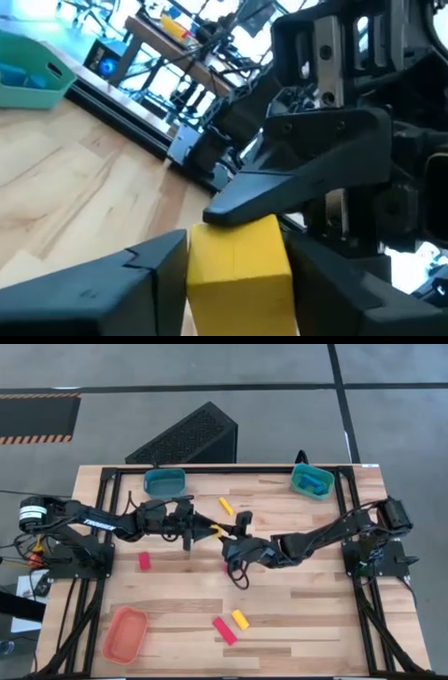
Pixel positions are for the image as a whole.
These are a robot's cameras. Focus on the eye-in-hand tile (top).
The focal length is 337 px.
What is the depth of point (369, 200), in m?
0.16
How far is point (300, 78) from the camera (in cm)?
17.3
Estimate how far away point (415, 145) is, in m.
0.15
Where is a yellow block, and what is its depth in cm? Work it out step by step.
Location: (241, 279)
Edge pixels: (187, 289), (292, 280)
Size in the image = √((292 − 187)² + (289 − 280)²) = 105 px
Actual size ≈ 2.8 cm
Distance = focal length × actual size ÷ size in the image = 337 × 2.8 ÷ 105 = 9.0 cm
